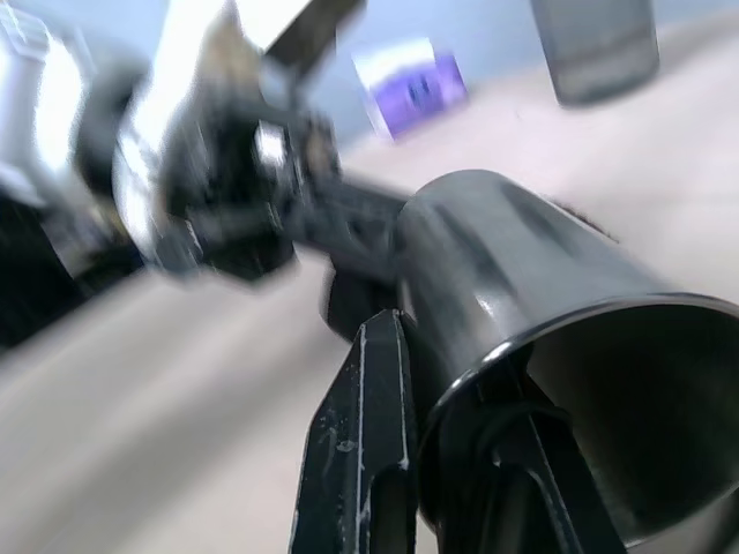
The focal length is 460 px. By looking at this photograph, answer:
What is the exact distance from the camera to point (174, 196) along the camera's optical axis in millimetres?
140

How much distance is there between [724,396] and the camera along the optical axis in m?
0.073

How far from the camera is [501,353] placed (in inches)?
2.43

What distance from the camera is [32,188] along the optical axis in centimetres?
15.6

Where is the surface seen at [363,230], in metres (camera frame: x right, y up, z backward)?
(0.000, 0.013, -0.132)

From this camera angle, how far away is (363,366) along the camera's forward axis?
70mm

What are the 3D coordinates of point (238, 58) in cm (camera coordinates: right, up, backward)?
(-3.9, 6.8, -13.9)

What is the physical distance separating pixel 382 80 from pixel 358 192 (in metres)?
0.464

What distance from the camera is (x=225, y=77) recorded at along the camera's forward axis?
0.450 ft

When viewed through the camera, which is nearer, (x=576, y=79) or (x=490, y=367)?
(x=490, y=367)

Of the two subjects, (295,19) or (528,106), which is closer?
(295,19)

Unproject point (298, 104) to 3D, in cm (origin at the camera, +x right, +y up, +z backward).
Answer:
(-2.1, 5.6, -14.5)

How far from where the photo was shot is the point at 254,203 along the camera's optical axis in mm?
141

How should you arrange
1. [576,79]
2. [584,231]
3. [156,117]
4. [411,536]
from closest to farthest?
1. [411,536]
2. [584,231]
3. [156,117]
4. [576,79]

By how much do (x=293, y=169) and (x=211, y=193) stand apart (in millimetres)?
27

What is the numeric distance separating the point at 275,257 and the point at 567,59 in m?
0.327

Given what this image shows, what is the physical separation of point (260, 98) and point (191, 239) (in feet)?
0.160

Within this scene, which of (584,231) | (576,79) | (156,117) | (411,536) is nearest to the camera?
(411,536)

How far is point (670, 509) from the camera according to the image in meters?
0.077

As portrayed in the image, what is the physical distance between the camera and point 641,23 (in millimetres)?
322

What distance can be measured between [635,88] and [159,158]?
0.340 m

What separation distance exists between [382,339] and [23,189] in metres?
0.154

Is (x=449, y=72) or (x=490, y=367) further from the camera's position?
(x=449, y=72)
